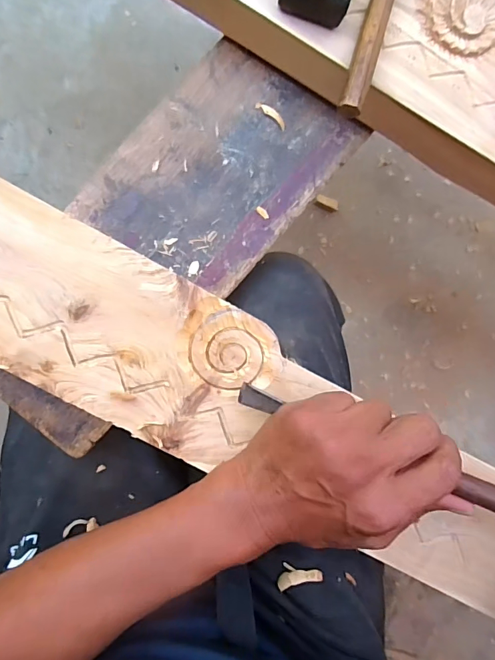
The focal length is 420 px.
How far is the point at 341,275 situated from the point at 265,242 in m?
0.619

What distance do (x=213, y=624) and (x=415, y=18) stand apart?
0.490m

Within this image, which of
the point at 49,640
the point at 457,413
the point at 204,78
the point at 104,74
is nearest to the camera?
the point at 49,640

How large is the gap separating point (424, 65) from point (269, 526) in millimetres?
350

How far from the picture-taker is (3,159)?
0.813 meters

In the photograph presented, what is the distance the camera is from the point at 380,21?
307 mm

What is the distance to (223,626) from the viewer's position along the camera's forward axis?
1.094 feet

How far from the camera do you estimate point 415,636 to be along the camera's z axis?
3.381 feet

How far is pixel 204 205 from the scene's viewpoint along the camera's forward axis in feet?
1.178

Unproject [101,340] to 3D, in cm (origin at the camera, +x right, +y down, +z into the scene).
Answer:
(-10.5, 0.7, 29.6)

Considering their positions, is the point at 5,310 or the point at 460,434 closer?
the point at 5,310

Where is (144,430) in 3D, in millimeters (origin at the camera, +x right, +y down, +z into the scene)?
(-75, 73, 304)

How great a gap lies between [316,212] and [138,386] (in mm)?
726

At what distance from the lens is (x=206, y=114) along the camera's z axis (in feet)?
1.173

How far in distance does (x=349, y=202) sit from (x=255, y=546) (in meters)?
0.817

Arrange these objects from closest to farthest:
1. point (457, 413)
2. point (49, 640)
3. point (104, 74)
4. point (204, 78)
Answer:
point (49, 640)
point (204, 78)
point (104, 74)
point (457, 413)

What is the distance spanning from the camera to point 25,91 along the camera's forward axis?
32.50 inches

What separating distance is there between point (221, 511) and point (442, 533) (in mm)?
191

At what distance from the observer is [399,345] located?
98.7 cm

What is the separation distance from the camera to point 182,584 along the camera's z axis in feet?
0.894

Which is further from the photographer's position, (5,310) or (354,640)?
(354,640)

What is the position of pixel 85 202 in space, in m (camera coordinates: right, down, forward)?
(-0.134, -0.105, 0.340)
